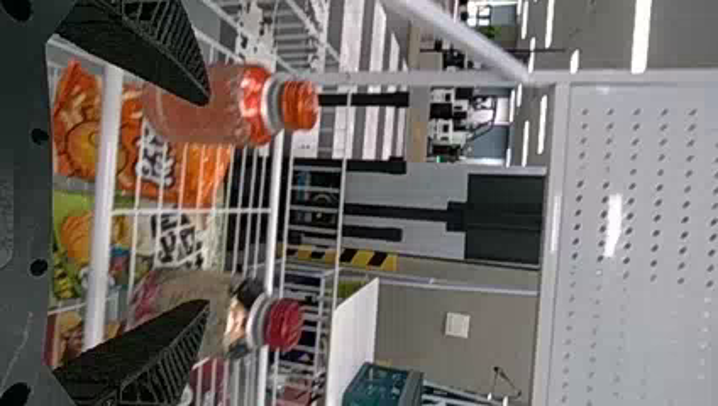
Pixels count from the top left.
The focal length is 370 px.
The extra depth of point (x=373, y=36) over point (x=503, y=295) is 2.29m.
The depth gap between the red-capped bottle at pixel (x=222, y=313) and the farther point (x=446, y=325) is 1.80m.
Point (x=510, y=257) appears at a camera distance of 1.37m.
Point (x=432, y=285) has a depth from the camera of 1.83m.
The distance from the camera to point (x=446, y=339) is 2.07m.
The real-world distance between the red-capped bottle at pixel (x=222, y=313) and point (x=451, y=352) is approximately 2.05m.
